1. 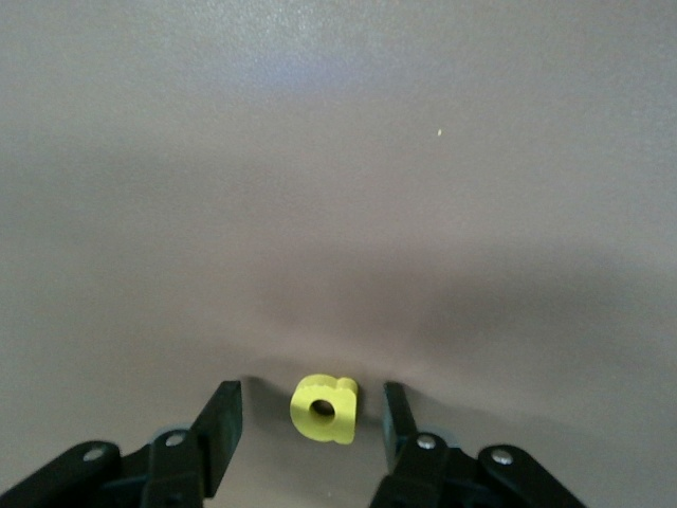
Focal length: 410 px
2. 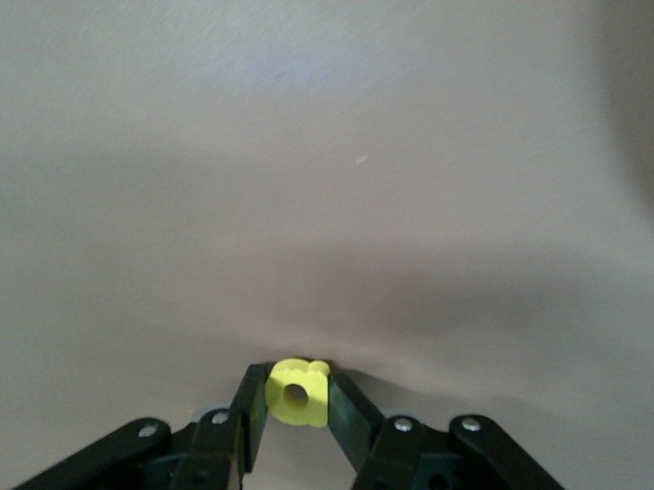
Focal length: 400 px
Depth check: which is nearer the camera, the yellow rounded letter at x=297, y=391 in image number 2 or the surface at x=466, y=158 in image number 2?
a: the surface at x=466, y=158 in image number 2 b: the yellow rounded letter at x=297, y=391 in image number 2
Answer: a
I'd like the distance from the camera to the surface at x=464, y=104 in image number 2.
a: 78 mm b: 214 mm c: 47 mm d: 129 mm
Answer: d
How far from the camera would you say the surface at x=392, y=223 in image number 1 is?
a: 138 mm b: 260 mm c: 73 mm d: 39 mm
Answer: a
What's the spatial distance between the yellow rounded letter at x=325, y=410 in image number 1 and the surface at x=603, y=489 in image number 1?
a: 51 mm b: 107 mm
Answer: b
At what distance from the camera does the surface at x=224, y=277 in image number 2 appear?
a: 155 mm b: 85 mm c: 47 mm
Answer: a
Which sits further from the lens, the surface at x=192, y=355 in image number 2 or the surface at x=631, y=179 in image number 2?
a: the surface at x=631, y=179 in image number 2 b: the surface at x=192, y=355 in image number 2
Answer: b
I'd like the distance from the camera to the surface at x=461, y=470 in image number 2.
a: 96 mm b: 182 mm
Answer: a
